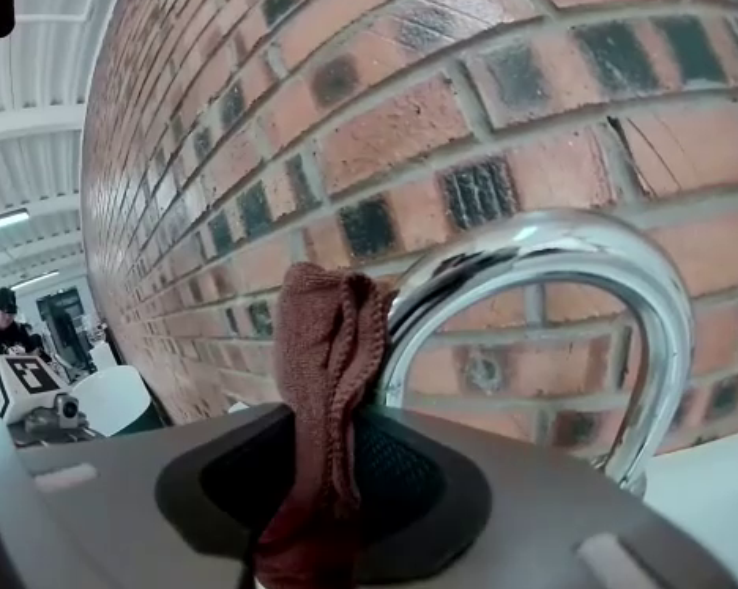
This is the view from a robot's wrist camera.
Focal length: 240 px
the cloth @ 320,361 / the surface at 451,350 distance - 12.2 cm
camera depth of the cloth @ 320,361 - 9.3 cm
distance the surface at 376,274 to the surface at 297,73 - 18.7 cm
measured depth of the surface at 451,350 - 18.1 cm
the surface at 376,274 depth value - 18.8 cm
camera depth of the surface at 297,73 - 15.1 cm
